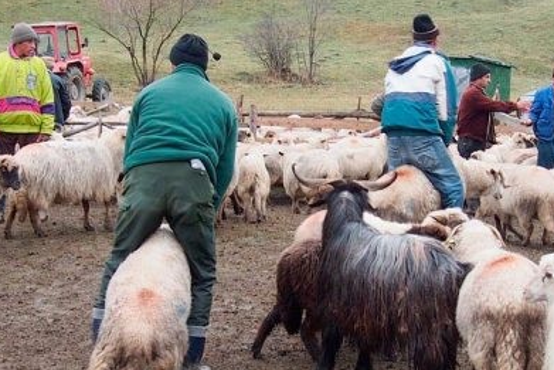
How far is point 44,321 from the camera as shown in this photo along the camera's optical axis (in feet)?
23.4

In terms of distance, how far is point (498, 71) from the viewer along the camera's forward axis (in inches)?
987

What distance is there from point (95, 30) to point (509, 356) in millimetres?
39538

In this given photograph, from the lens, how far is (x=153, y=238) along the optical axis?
580 cm

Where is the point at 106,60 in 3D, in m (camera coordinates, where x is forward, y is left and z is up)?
(34.55, 6.34, 4.65)

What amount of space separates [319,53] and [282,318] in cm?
3385

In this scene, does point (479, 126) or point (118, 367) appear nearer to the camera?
point (118, 367)

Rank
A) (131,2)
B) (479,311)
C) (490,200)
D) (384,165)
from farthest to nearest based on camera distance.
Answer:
(131,2)
(384,165)
(490,200)
(479,311)

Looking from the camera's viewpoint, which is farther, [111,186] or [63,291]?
[111,186]

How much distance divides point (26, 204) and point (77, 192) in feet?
1.83

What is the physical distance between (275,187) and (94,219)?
9.93 ft

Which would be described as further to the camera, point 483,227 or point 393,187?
point 393,187

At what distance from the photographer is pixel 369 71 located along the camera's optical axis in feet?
117

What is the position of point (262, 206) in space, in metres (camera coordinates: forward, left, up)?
(11.07, 0.17, -0.25)

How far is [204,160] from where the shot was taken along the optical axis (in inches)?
227

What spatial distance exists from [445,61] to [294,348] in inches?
97.3

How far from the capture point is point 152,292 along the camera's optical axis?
208 inches

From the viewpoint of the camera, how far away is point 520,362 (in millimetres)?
4979

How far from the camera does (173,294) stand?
5409 mm

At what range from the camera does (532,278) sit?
4887 millimetres

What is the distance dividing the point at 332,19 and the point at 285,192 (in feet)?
107

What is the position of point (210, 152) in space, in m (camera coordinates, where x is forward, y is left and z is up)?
(5.79, 0.42, 0.20)

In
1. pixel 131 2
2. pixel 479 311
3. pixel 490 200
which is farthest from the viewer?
pixel 131 2
